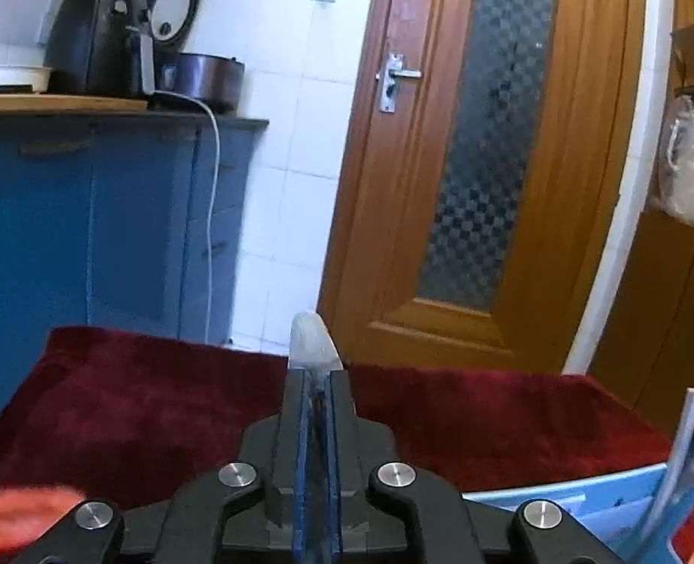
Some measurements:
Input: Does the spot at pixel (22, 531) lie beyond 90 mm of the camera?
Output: Yes.
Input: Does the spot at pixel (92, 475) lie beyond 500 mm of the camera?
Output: No.
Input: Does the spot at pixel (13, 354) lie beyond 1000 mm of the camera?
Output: No.
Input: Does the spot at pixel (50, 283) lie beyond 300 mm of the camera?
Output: Yes.
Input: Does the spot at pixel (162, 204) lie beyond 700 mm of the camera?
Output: Yes.
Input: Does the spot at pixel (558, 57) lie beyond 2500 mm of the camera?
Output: No.
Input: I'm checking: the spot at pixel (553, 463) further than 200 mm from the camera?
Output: Yes.
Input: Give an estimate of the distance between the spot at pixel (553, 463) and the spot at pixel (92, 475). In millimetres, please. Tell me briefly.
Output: Estimated: 341 mm.
